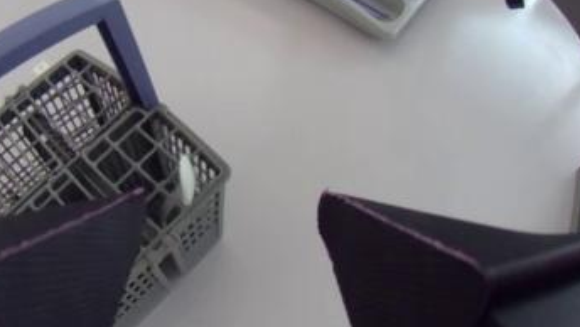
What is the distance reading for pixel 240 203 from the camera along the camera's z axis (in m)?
0.33

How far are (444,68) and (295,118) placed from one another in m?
0.21

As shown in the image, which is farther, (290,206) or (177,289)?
(290,206)

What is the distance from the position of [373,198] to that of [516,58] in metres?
0.35

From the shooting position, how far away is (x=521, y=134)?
1.365 feet

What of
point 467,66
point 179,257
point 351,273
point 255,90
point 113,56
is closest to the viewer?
point 351,273

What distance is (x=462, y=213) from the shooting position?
35.3 centimetres

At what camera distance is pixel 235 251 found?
306mm

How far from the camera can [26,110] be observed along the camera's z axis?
0.21 m

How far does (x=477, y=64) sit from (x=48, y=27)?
494 millimetres

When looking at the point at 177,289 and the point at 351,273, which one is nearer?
the point at 351,273

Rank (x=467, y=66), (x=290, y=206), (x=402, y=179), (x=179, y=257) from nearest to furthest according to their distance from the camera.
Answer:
1. (x=179, y=257)
2. (x=290, y=206)
3. (x=402, y=179)
4. (x=467, y=66)

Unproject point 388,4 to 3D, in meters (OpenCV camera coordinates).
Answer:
(0.138, -0.206, 0.468)

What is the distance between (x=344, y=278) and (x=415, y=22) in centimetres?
47.0

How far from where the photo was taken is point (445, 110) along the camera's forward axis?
0.41m

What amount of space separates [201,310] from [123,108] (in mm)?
167

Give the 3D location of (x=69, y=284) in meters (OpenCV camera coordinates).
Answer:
(-0.040, 0.024, 0.061)

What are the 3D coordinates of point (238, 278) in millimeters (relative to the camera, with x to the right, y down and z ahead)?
(-39, 94, 296)

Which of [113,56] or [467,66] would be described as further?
[467,66]

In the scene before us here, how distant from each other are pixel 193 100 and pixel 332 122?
142 mm

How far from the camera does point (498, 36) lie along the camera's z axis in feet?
1.65

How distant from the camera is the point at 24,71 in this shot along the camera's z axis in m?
0.35

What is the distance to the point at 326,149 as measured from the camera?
0.37m
